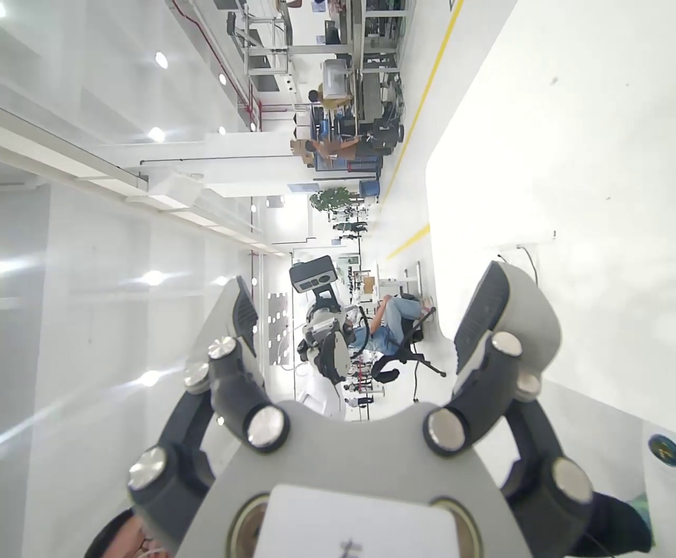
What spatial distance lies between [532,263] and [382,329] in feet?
8.177

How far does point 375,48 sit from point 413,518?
4.972 meters

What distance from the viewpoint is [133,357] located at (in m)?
4.248

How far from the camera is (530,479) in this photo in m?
0.063

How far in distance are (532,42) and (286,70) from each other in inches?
185.80

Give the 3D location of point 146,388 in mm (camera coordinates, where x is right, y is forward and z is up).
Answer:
(-3902, 4322, -2332)

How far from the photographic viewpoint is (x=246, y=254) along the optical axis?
25.697ft

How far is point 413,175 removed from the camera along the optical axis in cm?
333.1

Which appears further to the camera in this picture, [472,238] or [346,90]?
[346,90]

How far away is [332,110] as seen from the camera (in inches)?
174.01

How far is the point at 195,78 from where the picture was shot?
18.050ft

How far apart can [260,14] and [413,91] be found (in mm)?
2952

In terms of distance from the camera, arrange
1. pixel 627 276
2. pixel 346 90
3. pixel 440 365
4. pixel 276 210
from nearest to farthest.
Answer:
pixel 627 276 < pixel 440 365 < pixel 346 90 < pixel 276 210

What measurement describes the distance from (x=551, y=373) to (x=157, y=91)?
7.277m

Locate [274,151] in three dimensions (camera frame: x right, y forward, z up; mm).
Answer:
(-2018, 5661, 2653)

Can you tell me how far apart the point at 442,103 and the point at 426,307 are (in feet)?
7.218

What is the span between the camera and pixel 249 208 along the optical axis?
759.3 centimetres

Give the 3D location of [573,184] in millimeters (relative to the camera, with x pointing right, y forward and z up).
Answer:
(272, 298, 97)

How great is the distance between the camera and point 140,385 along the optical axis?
425.5 cm

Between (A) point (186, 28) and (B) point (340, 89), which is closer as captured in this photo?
(B) point (340, 89)

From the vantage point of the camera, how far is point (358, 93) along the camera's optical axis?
3944 millimetres

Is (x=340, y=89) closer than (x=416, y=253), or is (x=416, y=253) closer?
(x=416, y=253)

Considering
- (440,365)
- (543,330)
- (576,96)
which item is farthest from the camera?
(440,365)
